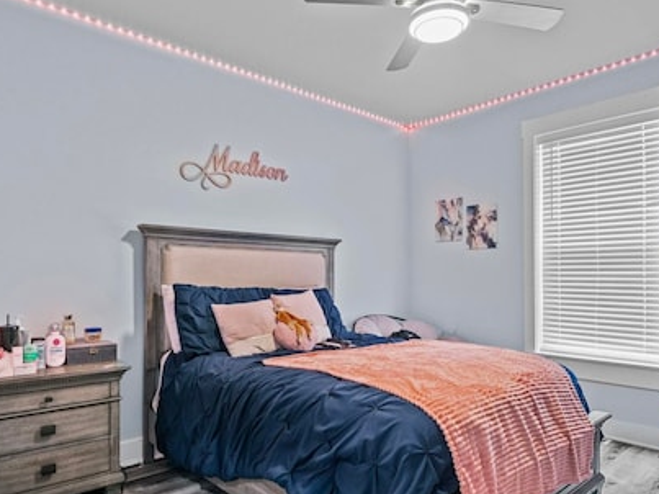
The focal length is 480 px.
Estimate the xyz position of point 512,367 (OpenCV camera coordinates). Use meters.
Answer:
(0.86, 0.57, 2.21)

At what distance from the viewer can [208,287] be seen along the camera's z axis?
3195 mm

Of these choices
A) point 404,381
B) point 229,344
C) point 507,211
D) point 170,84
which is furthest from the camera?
point 507,211

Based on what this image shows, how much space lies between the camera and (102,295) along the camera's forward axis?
2978 mm

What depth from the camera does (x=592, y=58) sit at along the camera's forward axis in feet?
11.2

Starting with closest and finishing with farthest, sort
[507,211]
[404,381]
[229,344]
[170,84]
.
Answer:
[404,381] → [229,344] → [170,84] → [507,211]

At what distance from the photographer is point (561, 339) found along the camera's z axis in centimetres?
377

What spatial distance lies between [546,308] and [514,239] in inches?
24.8

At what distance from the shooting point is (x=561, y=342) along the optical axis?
377 centimetres

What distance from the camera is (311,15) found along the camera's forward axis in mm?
2950

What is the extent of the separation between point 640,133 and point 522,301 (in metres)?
1.49

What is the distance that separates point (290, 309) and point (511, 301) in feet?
6.48

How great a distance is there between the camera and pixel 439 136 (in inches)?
186

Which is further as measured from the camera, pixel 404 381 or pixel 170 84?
pixel 170 84

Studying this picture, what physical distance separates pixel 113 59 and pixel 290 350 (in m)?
2.12

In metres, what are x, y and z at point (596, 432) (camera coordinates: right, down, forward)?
(1.33, 0.92, 2.30)

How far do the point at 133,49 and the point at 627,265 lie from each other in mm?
3695

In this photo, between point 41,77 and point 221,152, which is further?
point 221,152

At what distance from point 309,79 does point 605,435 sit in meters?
3.50

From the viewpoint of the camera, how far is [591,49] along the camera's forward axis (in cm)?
331

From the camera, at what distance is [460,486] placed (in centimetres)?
155

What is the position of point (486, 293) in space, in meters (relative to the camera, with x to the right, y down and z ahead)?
(1.39, 0.42, 4.22)
